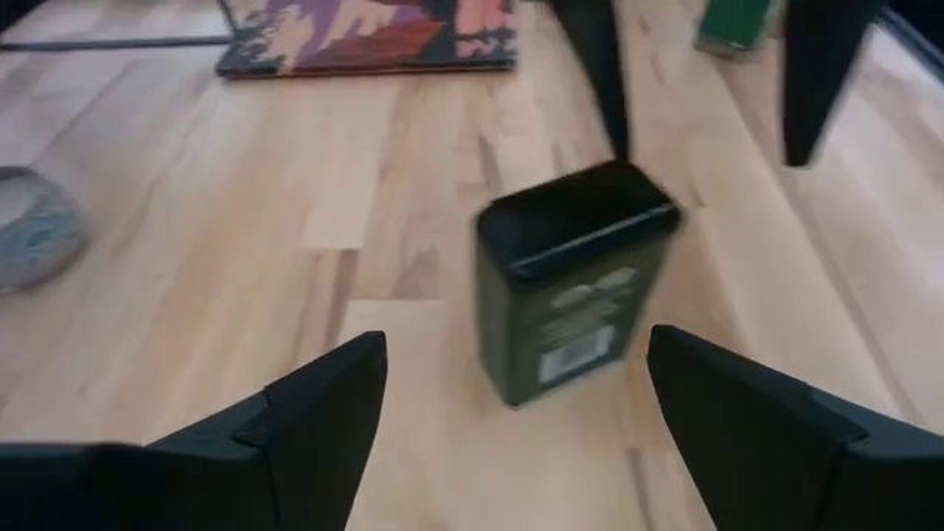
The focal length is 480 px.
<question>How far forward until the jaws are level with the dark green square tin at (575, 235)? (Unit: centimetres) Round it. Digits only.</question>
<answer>3</answer>
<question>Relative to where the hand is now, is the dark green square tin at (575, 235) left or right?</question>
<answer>right</answer>
